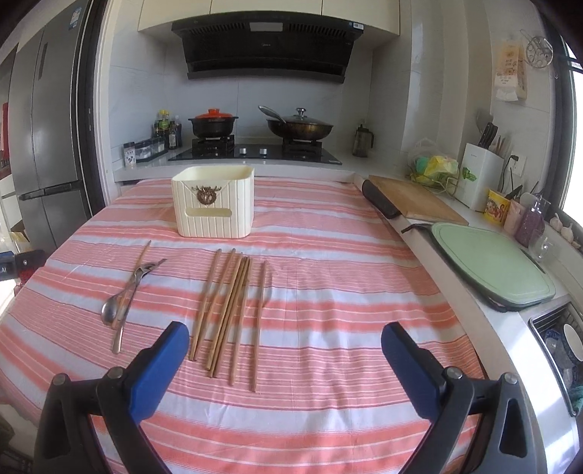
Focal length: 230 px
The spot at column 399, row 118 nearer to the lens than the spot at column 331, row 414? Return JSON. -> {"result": false}
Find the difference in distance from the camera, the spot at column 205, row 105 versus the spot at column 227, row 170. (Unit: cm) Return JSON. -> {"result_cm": 67.6}
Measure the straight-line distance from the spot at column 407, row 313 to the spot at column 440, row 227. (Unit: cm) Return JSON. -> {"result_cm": 25.0}
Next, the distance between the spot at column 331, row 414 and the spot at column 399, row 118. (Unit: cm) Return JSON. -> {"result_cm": 112.1}
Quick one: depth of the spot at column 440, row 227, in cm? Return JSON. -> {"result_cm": 45.5}
